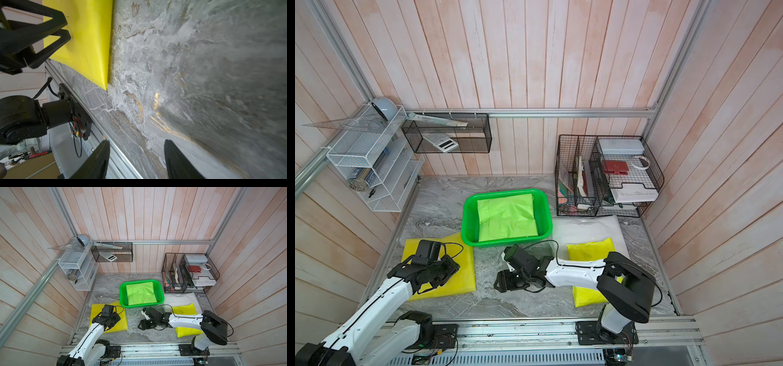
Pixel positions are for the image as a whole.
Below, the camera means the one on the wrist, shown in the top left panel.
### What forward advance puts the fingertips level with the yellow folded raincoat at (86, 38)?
About 122 mm along the axis.

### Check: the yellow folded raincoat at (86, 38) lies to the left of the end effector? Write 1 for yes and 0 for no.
1

